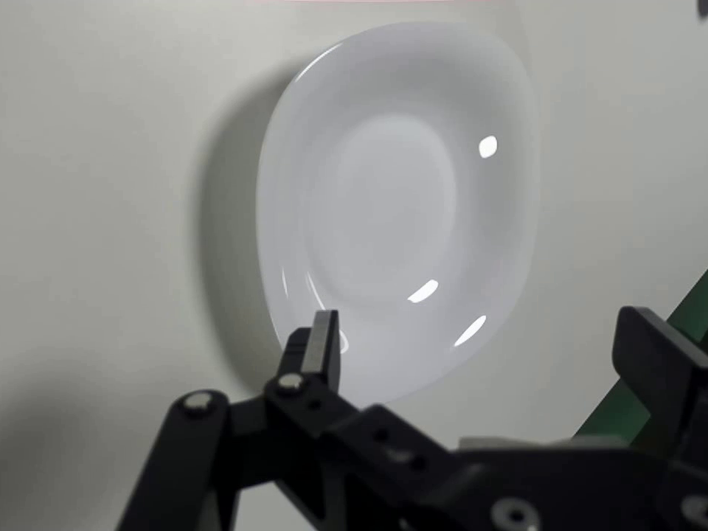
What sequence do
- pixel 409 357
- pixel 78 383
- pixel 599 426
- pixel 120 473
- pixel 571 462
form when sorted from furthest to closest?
pixel 599 426 > pixel 409 357 > pixel 120 473 > pixel 78 383 > pixel 571 462

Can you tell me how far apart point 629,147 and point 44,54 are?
47.2 centimetres

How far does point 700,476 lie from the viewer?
7.4 centimetres

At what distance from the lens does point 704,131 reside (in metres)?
0.566

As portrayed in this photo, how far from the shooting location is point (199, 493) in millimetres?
84

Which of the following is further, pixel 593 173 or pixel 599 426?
pixel 599 426

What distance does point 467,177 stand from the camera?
337 mm

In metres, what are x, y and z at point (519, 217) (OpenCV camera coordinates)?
(0.115, -0.033, 0.344)

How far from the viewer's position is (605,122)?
1.435 feet

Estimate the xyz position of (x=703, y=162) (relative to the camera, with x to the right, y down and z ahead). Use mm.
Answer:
(418, -123, 584)

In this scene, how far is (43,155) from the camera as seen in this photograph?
205 mm

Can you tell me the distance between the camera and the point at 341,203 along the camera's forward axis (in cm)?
29.0

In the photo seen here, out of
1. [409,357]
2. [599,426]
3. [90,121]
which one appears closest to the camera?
[90,121]

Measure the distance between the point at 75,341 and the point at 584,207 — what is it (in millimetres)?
410

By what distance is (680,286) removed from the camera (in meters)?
0.635

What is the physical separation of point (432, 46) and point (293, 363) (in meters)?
0.203

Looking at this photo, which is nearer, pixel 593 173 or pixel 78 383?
pixel 78 383

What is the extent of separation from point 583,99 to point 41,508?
449mm

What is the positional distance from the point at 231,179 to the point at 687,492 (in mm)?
224

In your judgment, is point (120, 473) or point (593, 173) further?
point (593, 173)

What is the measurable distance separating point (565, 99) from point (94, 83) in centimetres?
33.5

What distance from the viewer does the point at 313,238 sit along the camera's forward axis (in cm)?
28.4

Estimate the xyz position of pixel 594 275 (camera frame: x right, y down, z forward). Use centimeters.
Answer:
(24.1, 1.0, 49.4)
